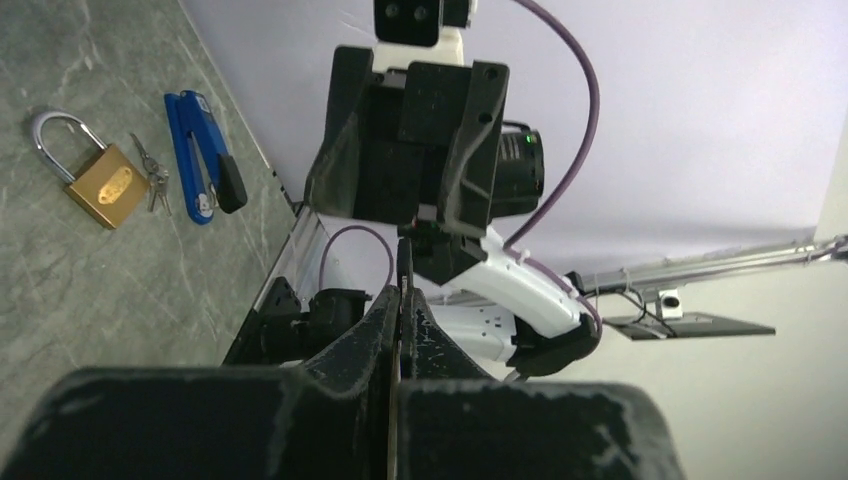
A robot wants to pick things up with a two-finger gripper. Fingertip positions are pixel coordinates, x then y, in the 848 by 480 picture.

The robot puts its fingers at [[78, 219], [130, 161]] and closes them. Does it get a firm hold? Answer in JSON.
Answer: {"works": true}

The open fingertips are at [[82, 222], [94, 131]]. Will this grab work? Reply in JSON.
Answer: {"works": true}

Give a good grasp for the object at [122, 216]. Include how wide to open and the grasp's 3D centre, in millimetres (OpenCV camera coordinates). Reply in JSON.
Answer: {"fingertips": [[67, 147], [140, 221]], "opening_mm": 87, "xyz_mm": [-292, -51, 394]}

